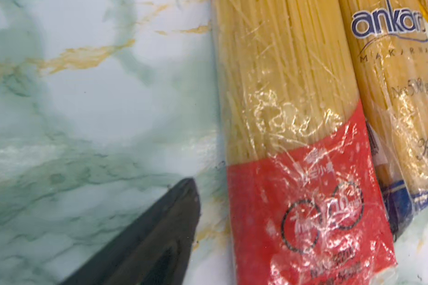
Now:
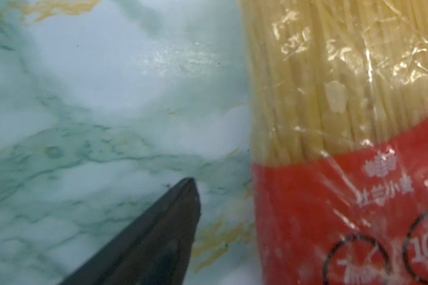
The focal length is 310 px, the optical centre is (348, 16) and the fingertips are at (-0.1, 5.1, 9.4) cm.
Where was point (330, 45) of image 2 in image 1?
[284, 84]
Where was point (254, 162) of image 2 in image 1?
[231, 165]
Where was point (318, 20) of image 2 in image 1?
[277, 69]
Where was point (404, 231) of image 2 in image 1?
[329, 195]
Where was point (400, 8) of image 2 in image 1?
[324, 62]
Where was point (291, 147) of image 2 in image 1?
[258, 149]
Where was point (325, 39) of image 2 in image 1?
[281, 80]
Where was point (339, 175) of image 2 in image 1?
[291, 162]
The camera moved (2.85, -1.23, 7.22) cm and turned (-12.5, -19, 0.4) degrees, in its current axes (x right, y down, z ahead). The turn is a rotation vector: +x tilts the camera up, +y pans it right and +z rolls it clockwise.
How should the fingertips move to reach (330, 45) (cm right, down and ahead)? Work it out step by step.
In image 1: (284, 84)
Lens distortion: small
With the camera's turn undone = (284, 84) rotated by (12.5, 19, -0.4) degrees = (389, 14)
Parallax in x = 389 - 330 = 59 px
Pixels from centre = 389 - 348 = 41 px
Depth = (focal length * move right - pixels from centre * move ahead) / parallax = (310 * 2.85 - 41 * 7.22) / 59 = (883.5 - 296.02) / 59 = 587.48 / 59 = 10.0 cm
Right of the camera = (x - centre x) * depth / focal length = (330 - 348) * 10.0 / 310 = -0.6 cm
Down from the camera = (y - centre y) * depth / focal length = (45 - 16) * 10.0 / 310 = 0.9 cm
From the fingertips = (right, down, depth) - fingertips = (-0.6, 0.9, 10.0) - (-0.1, 5.1, 9.4) = (-0.5, -4.2, 0.6) cm
Between the fingers? no
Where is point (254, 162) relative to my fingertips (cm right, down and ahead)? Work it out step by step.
In image 1: (231, 165)
Lens distortion: small
With the camera's turn undone = (231, 165) rotated by (12.5, 19, -0.4) degrees = (344, 82)
Parallax in x = 344 - 254 = 90 px
Pixels from centre = 344 - 348 = -4 px
Depth = (focal length * move right - pixels from centre * move ahead) / parallax = (310 * 2.85 - (-4) * 7.22) / 90 = (883.5 - (-28.88)) / 90 = 912.38 / 90 = 10.1 cm
Right of the camera: about -3.1 cm
Down from the camera: about 4.5 cm
From the fingertips = (right, down, depth) - fingertips = (-3.1, 4.5, 10.1) - (-0.1, 5.1, 9.4) = (-3.0, -0.6, 0.7) cm
Between the fingers? maybe
